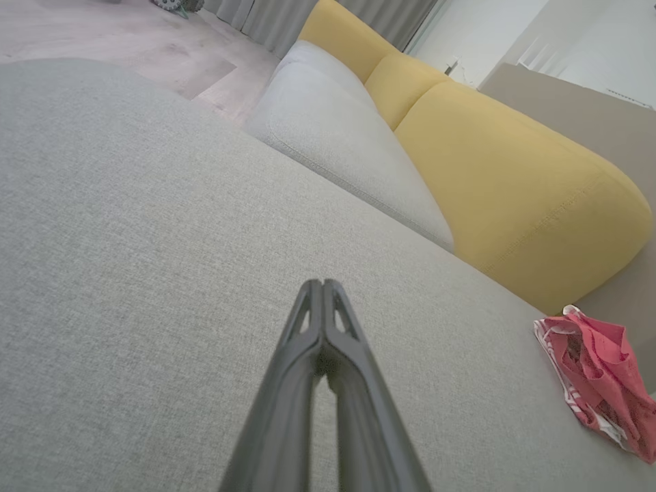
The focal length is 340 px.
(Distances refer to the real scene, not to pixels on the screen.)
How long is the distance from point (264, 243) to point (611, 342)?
0.461 m

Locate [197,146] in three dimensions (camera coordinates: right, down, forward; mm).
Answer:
(-139, -106, 356)

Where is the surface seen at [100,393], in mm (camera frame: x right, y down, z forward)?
(-112, 73, 156)

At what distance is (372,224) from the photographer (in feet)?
1.520

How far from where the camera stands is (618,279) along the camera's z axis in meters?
0.819

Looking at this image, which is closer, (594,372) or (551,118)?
(594,372)

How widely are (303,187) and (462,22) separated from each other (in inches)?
104.07

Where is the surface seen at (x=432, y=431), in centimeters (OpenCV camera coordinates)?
(8.2, 14.5, 25.5)

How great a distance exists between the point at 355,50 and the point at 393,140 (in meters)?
1.652

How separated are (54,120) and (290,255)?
22.4cm

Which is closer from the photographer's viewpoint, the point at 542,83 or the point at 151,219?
the point at 151,219

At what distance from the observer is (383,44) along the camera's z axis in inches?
101.97

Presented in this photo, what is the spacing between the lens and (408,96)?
5.604 ft

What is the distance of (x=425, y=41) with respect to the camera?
9.431 ft

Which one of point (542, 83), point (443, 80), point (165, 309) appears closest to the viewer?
point (165, 309)

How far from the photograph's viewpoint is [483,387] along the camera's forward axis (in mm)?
326

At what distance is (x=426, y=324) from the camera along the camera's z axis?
0.346 metres

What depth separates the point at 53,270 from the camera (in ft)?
0.584

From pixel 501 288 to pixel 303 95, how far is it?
0.726m

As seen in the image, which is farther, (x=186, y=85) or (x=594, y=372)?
(x=186, y=85)

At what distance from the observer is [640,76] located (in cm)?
131.5

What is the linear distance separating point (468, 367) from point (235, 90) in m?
1.859

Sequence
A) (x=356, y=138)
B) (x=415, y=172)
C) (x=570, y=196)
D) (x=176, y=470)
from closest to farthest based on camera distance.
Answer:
(x=176, y=470) < (x=570, y=196) < (x=356, y=138) < (x=415, y=172)
